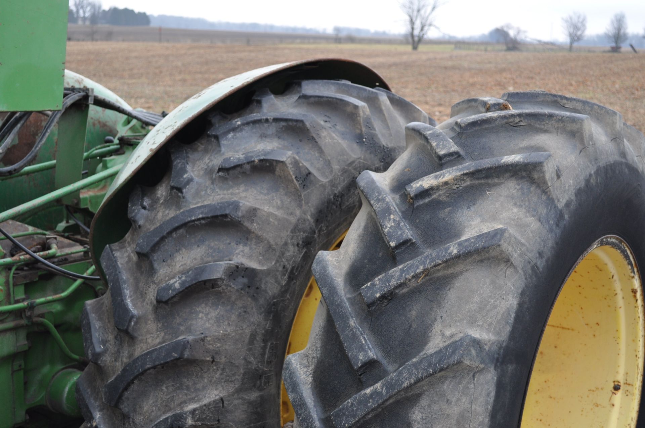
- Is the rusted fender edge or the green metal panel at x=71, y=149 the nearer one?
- the rusted fender edge
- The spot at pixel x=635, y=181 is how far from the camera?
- approximately 7.8 feet
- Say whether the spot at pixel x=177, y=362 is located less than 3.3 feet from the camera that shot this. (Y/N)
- N
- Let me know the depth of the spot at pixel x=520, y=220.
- approximately 6.9 feet
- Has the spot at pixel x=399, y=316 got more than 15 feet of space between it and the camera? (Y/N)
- N
